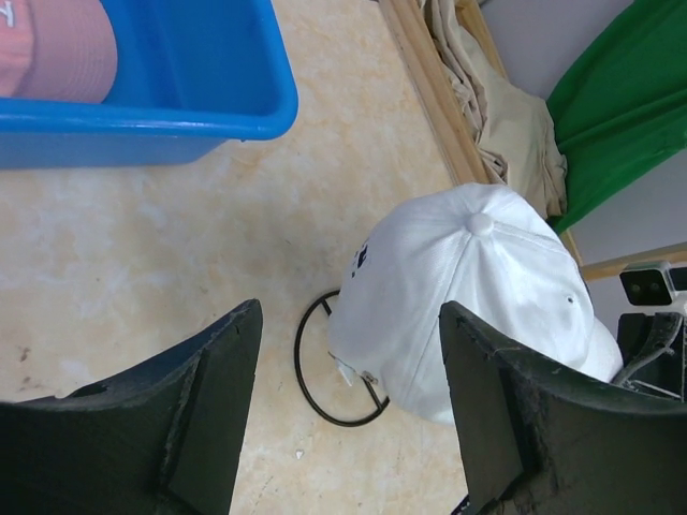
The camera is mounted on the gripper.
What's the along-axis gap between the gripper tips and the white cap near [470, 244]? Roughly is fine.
around 3 inches
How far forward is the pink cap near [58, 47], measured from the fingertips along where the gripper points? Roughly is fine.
around 8 inches
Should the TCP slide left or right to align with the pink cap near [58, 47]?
left
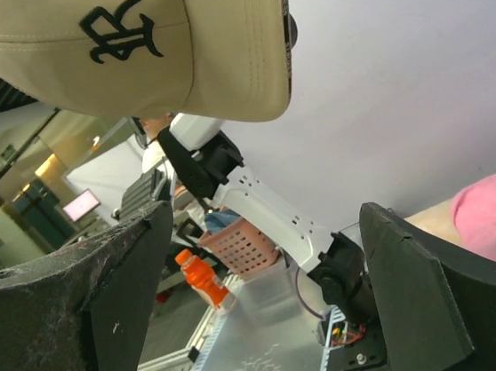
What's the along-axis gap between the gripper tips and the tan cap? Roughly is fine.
around 5 inches
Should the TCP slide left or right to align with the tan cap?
left
